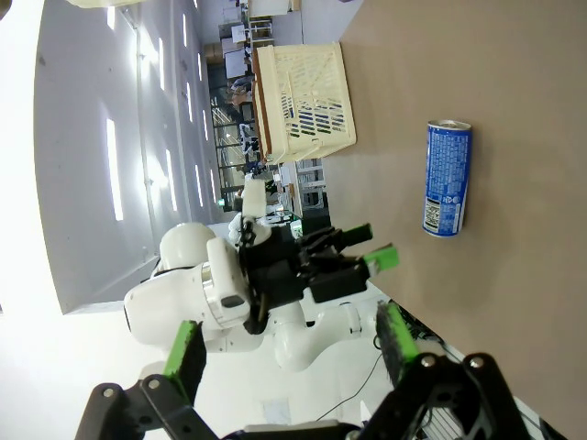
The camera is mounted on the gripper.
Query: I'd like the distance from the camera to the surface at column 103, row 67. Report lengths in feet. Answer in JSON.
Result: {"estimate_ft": 9.0}
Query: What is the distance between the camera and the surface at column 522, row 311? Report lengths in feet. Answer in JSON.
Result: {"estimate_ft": 0.9}
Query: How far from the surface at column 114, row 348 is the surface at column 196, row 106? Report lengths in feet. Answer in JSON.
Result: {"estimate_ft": 16.1}
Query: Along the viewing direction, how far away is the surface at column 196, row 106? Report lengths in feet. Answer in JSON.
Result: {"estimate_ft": 18.6}
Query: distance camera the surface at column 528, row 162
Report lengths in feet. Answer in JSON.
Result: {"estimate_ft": 0.8}
